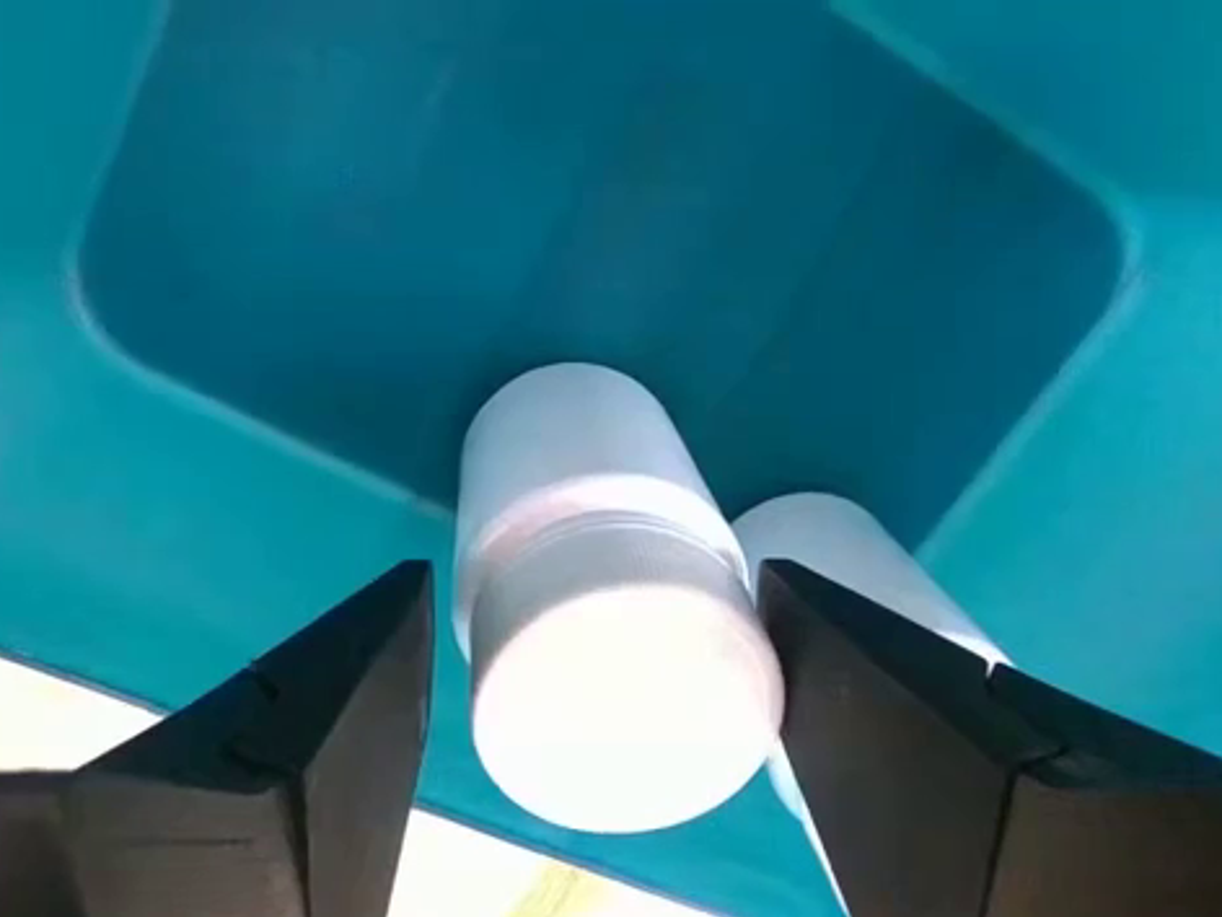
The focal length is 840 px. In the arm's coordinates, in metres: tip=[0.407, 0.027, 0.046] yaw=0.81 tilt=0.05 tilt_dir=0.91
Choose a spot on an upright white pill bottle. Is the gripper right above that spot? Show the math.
Upright white pill bottle: at (604, 622)
Going straight down, the gripper lands at: (617, 601)
Error right in the picture: about -0.005 m
Error up in the picture: about 0.009 m (as if seen from straight overhead; perspective puts the point's pixel below the landing spot)
Picture right, in the arm's axes = (cos(yaw), sin(yaw)) = (cos(0.81), sin(0.81)) = (0.689, 0.724)
Picture up, in the arm's axes = (-sin(yaw), cos(yaw)) = (-0.724, 0.689)
Move = error right * picture right + error up * picture up = -0.005 * (0.689, 0.724) + 0.009 * (-0.724, 0.689) = (-0.010, 0.003) m
Goal = tip + move = (0.407, 0.027) + (-0.010, 0.003) = (0.397, 0.030) m
Length of the move = sqrt((-0.010)^2 + 0.003^2) = 0.010 m
Lined up (within 0.02 m)? 0.010 < 0.02, so yes
